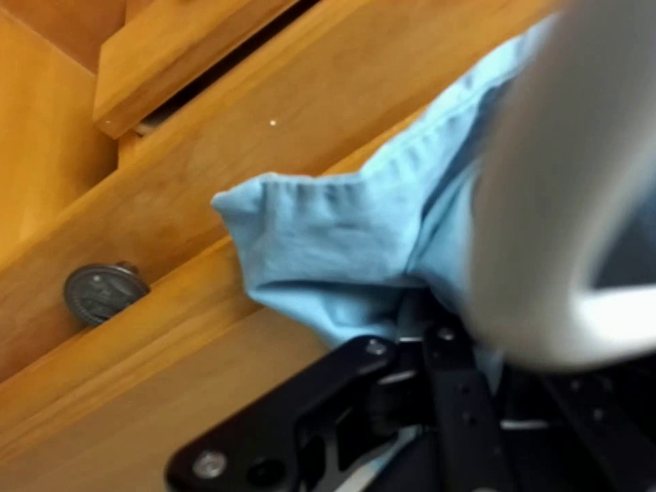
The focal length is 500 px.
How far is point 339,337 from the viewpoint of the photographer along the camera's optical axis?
143 mm

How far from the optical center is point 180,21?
0.304 m

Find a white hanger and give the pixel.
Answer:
[557, 329]

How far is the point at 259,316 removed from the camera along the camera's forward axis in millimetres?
169

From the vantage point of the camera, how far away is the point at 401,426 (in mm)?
124

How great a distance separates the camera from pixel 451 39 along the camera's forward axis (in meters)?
0.154

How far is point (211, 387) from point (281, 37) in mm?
132

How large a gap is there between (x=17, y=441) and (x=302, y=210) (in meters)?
0.165

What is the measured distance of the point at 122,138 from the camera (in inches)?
13.16

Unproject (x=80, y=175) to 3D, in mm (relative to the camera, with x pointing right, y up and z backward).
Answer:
(-192, 55, -409)

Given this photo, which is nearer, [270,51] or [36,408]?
[270,51]

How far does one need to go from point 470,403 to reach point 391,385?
0.030 m

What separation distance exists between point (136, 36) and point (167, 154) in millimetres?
198

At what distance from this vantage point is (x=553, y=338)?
0.355 feet

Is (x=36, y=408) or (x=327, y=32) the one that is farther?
(x=36, y=408)

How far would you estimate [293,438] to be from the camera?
9.3cm

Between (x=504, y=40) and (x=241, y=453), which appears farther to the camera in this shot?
(x=504, y=40)

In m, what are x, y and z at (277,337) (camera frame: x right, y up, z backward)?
(-0.018, -0.032, -0.180)
